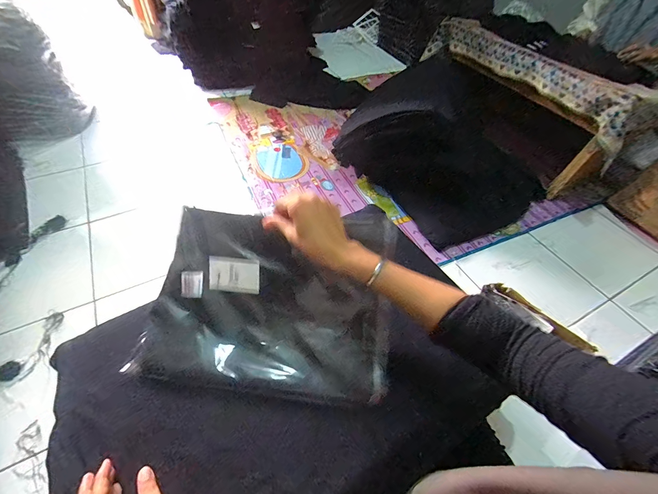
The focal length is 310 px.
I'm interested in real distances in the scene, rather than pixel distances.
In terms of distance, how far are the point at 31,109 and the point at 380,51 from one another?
5.469 ft

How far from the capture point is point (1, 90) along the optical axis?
1.039 metres

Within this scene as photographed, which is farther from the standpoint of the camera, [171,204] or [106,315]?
[171,204]

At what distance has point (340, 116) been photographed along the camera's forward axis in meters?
1.366

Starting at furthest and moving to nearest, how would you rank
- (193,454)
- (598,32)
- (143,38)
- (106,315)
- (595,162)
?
1. (143,38)
2. (598,32)
3. (595,162)
4. (106,315)
5. (193,454)

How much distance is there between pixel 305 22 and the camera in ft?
4.712

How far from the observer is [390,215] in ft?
3.430

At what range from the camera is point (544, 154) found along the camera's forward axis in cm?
105.4

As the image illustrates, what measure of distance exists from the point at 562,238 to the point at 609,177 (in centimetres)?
20.5

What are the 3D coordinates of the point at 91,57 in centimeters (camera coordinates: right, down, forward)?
(-140.9, -112.6, 185.0)

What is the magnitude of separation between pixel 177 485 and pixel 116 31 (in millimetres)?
2776

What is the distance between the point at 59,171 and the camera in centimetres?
110.5

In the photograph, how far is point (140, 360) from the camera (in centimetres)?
44.1

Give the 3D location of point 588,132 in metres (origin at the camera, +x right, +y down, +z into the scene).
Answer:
(0.721, -0.318, 0.867)

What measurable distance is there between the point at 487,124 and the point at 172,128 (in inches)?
51.47

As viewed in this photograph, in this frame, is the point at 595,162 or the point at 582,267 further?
the point at 582,267

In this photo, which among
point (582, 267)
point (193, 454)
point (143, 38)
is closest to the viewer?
point (193, 454)

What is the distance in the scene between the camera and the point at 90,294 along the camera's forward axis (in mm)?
798

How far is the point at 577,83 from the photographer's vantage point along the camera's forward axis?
0.832 m

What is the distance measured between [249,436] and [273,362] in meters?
0.096

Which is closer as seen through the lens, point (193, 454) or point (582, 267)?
point (193, 454)

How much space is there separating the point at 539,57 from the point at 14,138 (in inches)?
68.53

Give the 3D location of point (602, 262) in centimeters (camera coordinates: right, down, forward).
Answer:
(82.7, 4.8, 94.4)
